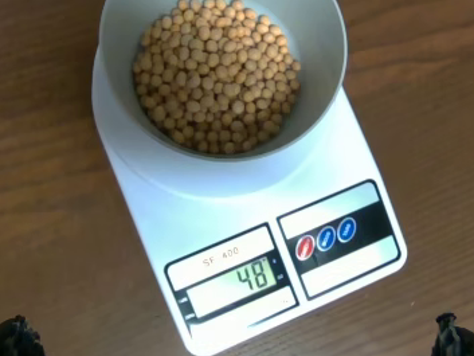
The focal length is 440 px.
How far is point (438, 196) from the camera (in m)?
0.302
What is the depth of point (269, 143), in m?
0.241
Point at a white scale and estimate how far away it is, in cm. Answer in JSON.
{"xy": [270, 229], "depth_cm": 26.5}
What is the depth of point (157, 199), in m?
0.256
